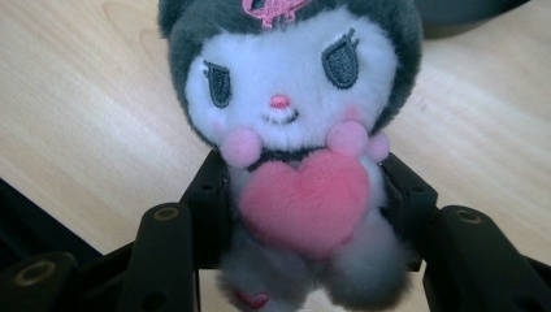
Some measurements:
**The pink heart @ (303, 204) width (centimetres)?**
3.0

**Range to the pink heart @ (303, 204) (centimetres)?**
7.1

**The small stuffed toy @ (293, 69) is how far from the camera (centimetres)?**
7.1

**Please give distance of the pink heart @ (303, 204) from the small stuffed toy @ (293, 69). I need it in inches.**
1.3

